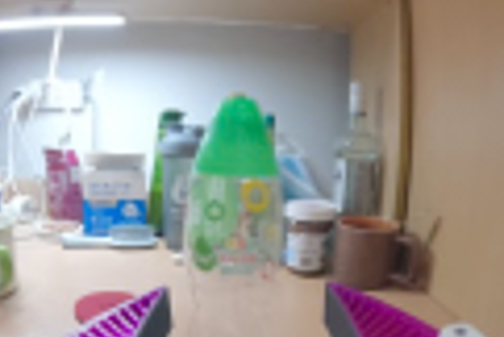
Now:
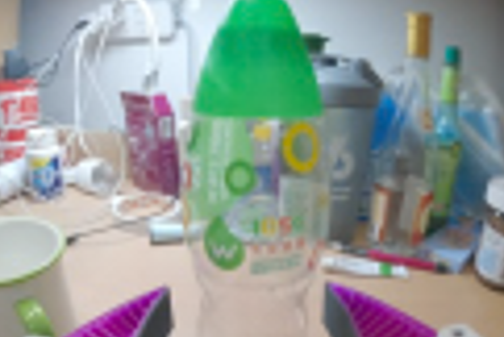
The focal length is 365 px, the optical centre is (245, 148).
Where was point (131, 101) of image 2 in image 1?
[50, 155]
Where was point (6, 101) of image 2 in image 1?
out of view
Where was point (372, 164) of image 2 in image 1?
hidden
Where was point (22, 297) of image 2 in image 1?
out of view
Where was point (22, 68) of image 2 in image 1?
out of view
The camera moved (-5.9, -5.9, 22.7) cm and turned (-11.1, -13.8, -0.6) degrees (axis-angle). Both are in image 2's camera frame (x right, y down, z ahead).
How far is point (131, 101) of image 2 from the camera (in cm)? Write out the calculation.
In image 1: (50, 155)
Lens distortion: too large to triangulate
Depth by eye ~ 53.7 cm
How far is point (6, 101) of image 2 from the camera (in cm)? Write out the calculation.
In image 1: out of view, so can't triangulate
Depth by eye ~ 55.8 cm
